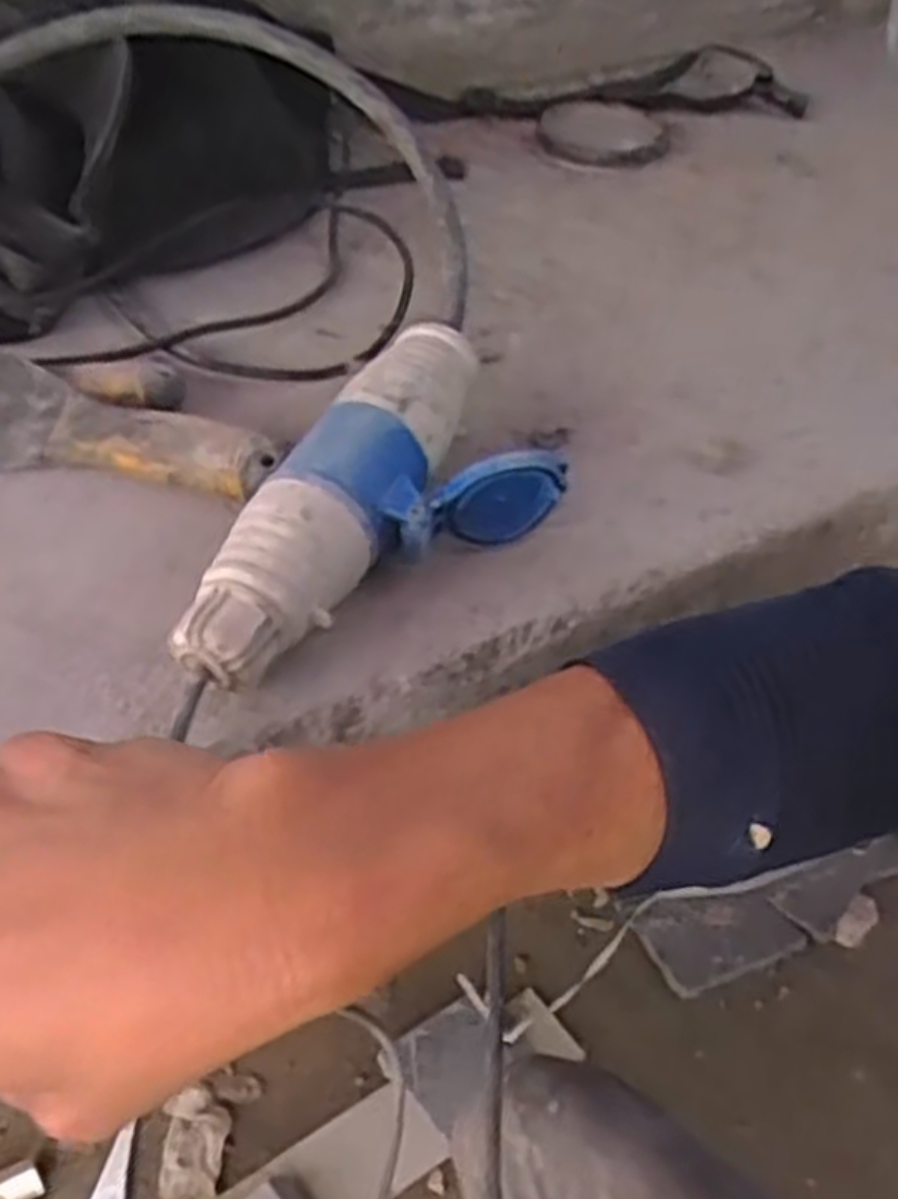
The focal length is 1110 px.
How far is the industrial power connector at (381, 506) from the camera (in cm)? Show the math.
Edge pixels: (172, 655), (477, 365)
True size ≈ 15.8 cm
Size in the image = √((477 - 172)² + (655 - 365)²) = 421 px
Distance from the camera = focal length × true size / size in the image = 1110 × 15.8 / 421 = 41.7 cm
